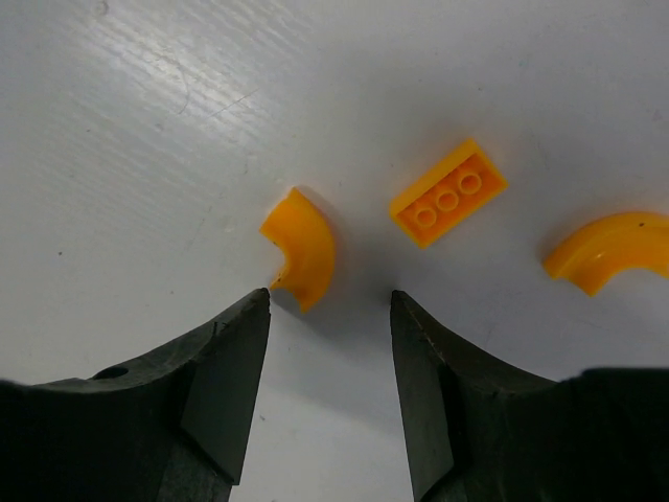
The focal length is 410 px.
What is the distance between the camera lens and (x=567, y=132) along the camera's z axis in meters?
0.116

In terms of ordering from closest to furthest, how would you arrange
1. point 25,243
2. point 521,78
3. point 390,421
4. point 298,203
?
point 521,78 < point 298,203 < point 25,243 < point 390,421

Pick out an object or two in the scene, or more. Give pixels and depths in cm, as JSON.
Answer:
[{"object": "flat studded brick", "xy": [447, 194], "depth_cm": 12.0}]

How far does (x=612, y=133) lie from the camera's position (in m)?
0.115

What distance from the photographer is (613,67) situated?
10.7cm

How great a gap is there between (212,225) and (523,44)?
0.109 metres

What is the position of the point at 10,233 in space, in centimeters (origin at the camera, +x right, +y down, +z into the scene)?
(-12.4, -0.6, 15.1)

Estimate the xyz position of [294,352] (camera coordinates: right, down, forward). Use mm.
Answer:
(-20, 42, 167)

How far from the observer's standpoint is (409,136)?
12.1 cm

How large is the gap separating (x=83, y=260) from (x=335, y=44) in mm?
122

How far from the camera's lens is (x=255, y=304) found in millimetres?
127

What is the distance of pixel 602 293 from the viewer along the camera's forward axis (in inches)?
5.52

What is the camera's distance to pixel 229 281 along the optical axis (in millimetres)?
152

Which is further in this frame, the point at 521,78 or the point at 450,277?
the point at 450,277

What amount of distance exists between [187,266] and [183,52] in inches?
2.86

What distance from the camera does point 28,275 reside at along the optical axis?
0.160 m

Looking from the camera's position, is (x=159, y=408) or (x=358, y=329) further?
(x=358, y=329)

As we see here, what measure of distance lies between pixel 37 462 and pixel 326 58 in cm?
10.6
